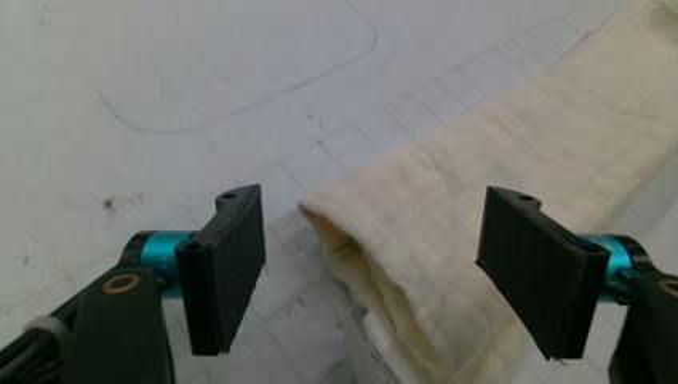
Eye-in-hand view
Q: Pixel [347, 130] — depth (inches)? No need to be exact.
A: 6
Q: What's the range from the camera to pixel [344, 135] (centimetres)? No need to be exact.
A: 15
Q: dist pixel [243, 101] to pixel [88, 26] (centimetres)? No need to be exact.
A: 9
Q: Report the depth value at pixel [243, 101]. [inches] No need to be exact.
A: 6
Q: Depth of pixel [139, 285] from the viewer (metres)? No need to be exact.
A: 0.06
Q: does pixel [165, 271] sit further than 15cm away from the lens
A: No
